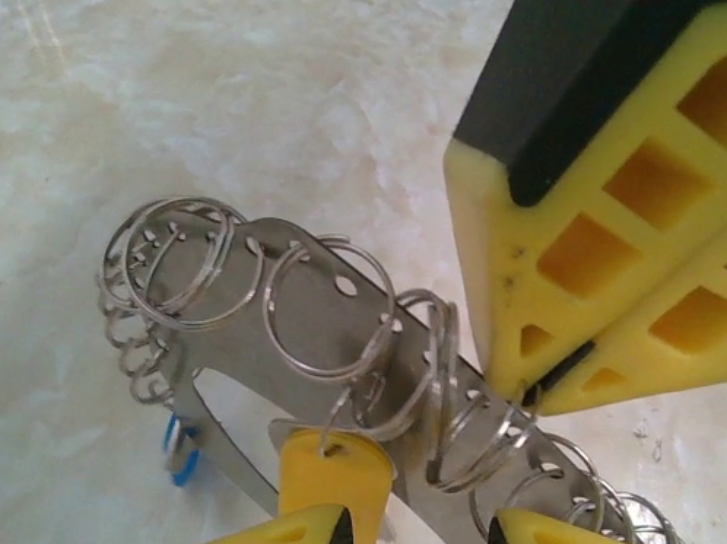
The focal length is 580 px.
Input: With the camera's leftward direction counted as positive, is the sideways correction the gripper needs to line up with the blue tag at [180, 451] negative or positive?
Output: Positive
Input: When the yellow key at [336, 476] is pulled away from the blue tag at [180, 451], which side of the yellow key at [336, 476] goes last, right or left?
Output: Left
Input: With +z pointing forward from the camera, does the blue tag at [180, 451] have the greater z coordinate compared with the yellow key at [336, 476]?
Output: Yes
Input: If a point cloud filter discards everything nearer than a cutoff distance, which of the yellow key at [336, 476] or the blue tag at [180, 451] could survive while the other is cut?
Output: The blue tag
